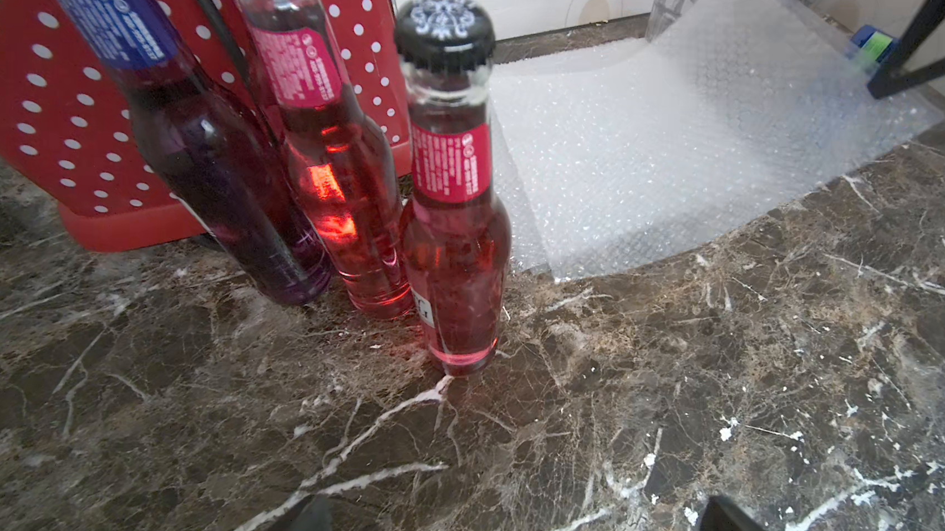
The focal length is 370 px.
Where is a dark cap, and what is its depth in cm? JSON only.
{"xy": [444, 30], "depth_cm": 9.7}
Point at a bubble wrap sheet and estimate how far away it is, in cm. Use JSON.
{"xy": [662, 139], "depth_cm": 41.6}
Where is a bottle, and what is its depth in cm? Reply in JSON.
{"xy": [204, 143], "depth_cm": 17.7}
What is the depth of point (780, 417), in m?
0.28
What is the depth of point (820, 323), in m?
0.33
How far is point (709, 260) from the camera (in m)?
0.35
